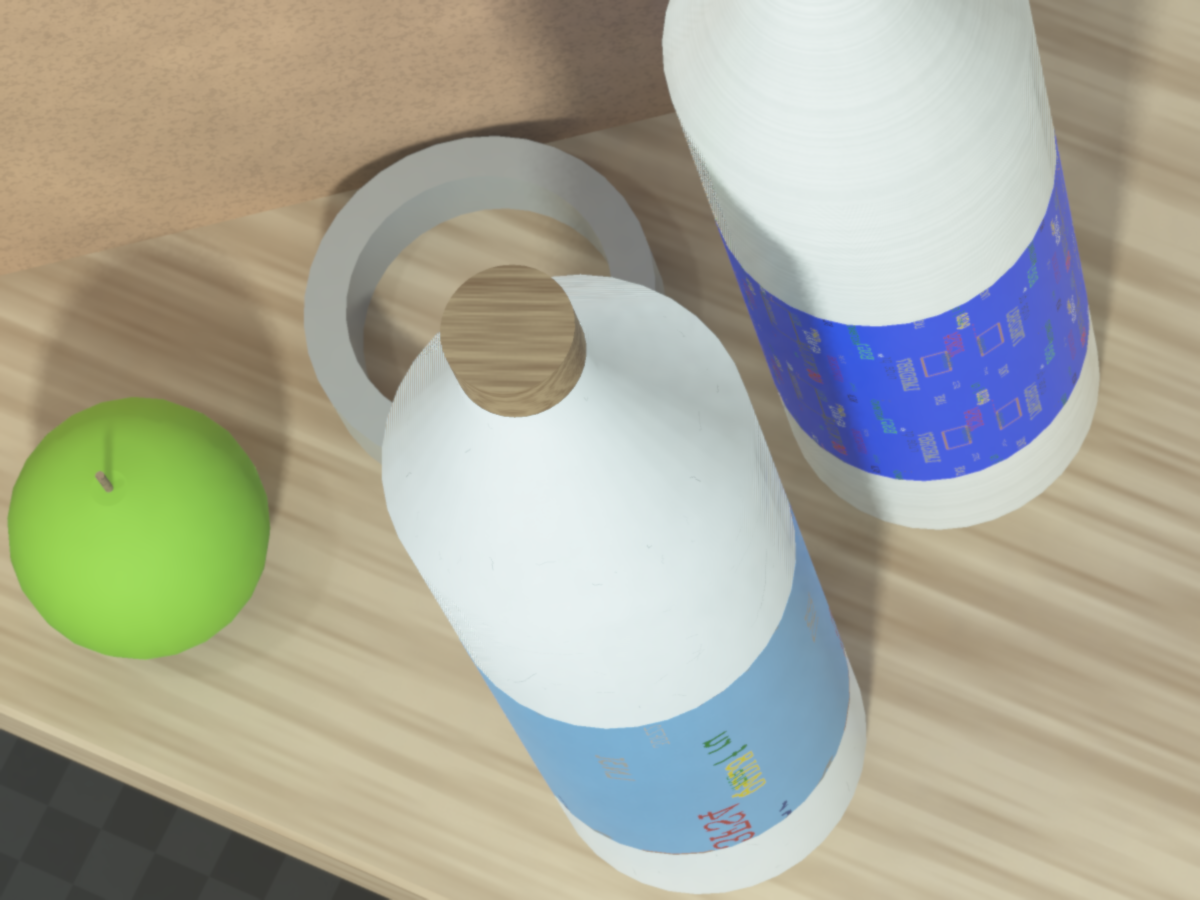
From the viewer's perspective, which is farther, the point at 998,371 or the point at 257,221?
the point at 257,221

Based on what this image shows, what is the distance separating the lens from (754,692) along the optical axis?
4.165 ft

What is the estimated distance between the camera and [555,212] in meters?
1.467

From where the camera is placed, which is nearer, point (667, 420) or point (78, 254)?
point (667, 420)

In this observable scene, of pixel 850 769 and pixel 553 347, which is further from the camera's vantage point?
pixel 850 769

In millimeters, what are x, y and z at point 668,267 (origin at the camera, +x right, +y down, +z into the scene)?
(19, -52, 1463)

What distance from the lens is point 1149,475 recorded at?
4.653 feet

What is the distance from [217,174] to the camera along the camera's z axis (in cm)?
146.0

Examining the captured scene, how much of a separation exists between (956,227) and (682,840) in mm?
202

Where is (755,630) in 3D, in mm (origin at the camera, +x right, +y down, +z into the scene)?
(37, 44, 1241)

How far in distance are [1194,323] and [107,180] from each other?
1.008 ft

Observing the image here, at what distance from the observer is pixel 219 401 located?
57.90 inches

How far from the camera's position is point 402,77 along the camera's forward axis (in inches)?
56.11

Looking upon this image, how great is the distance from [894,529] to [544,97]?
0.158 m

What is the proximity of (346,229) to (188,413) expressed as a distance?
0.256ft

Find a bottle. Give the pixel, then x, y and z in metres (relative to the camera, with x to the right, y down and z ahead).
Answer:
[627,575], at (0.006, 0.029, 1.173)

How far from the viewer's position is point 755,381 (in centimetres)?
144.6

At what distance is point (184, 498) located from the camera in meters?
1.394
